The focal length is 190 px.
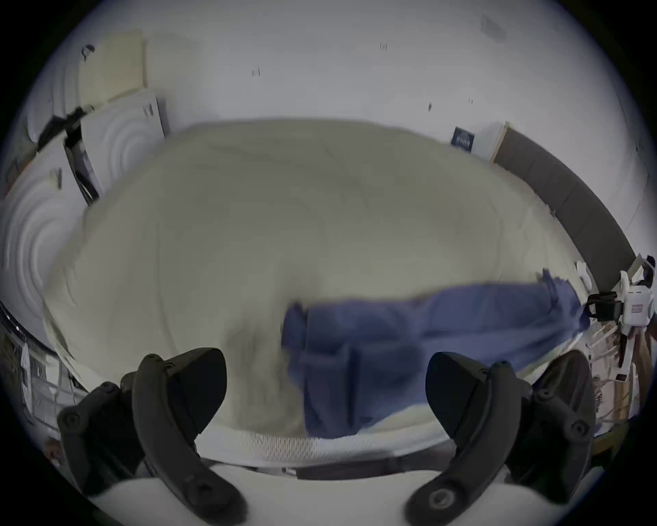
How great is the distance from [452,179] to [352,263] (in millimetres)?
563

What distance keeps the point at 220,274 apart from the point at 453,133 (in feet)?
4.645

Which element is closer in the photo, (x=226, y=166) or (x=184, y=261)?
(x=184, y=261)

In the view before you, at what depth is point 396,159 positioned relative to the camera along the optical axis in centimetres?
58.7

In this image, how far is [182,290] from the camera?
21.9 centimetres

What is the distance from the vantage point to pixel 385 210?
35.3 cm

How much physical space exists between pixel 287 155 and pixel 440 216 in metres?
0.470

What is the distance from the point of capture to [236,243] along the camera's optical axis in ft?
0.904

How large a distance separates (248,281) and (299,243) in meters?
0.092

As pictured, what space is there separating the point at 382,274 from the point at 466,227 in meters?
0.265

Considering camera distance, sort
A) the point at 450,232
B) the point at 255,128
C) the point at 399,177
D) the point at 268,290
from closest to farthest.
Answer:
the point at 268,290 < the point at 450,232 < the point at 399,177 < the point at 255,128

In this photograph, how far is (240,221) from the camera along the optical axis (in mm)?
307

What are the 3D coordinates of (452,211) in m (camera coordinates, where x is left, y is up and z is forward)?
(-0.291, 0.123, 0.388)

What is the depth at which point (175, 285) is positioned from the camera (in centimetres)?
22.2

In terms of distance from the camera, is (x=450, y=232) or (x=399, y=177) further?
(x=399, y=177)

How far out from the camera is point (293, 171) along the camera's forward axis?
17.53 inches

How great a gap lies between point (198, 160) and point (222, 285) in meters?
0.627

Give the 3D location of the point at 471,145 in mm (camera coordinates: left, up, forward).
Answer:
(-967, 804, 914)

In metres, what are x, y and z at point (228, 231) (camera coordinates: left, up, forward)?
(0.165, 0.053, 0.290)

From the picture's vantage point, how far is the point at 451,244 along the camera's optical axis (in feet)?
1.018

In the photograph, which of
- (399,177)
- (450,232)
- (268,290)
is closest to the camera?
(268,290)

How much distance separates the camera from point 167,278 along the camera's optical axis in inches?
8.91
